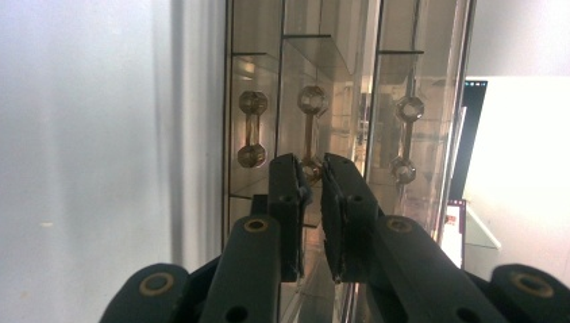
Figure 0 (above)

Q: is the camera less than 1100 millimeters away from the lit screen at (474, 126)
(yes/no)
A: no
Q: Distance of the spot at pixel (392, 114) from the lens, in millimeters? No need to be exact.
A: From the lens, the spot at pixel (392, 114) is about 109 millimeters away.
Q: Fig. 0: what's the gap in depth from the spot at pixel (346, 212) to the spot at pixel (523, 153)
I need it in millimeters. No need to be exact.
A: The spot at pixel (523, 153) is more remote from the camera than the spot at pixel (346, 212) by 1965 millimeters.
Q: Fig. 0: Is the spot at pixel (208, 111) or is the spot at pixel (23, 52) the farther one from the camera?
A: Between the spot at pixel (208, 111) and the spot at pixel (23, 52), the one lying at greater depth is the spot at pixel (208, 111).
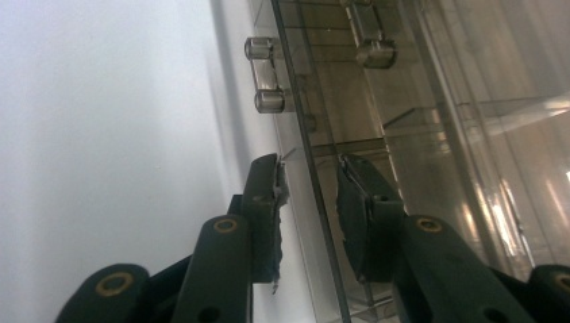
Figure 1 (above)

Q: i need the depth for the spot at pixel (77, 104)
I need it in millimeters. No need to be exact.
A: As far as I can tell, the spot at pixel (77, 104) is 154 millimeters from the camera.
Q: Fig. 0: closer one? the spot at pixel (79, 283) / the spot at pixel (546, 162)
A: Between the spot at pixel (79, 283) and the spot at pixel (546, 162), the one more in the foreground is the spot at pixel (79, 283).
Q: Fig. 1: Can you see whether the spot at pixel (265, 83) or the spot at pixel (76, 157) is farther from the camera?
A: For the spot at pixel (265, 83) versus the spot at pixel (76, 157), the deeper object is the spot at pixel (76, 157).
